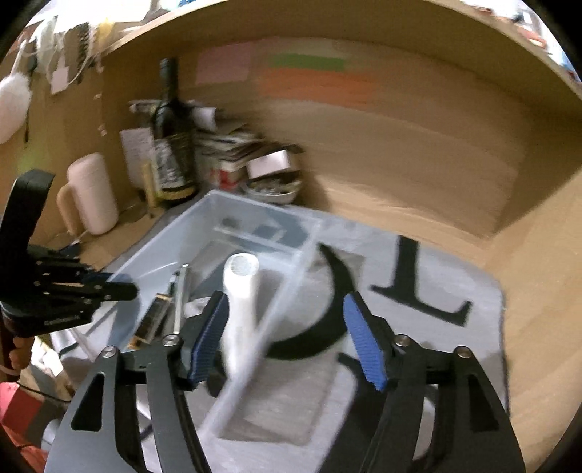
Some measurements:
Question: How far back from the lens is the surface at 153,86?
[A] 23 cm
[B] 36 cm
[C] 57 cm
[D] 15 cm
Answer: [B] 36 cm

Question: Tell me if the surface at 394,83 is nearer to the camera than 13 cm.
[A] Yes
[B] No
Answer: [B] No

Question: does the surface at 406,225 sit closer to the lens than the surface at 280,261 does
[A] No
[B] Yes
Answer: [A] No

Question: Compute the depth of the surface at 310,163 in camera coordinates.
[A] 68 cm
[B] 108 cm
[C] 172 cm
[D] 42 cm
Answer: [D] 42 cm

Question: distance camera the surface at 190,313
[A] 88 cm
[B] 20 cm
[C] 42 cm
Answer: [B] 20 cm

Question: please estimate depth for the surface at 379,118
[A] 67 cm
[B] 32 cm
Answer: [B] 32 cm

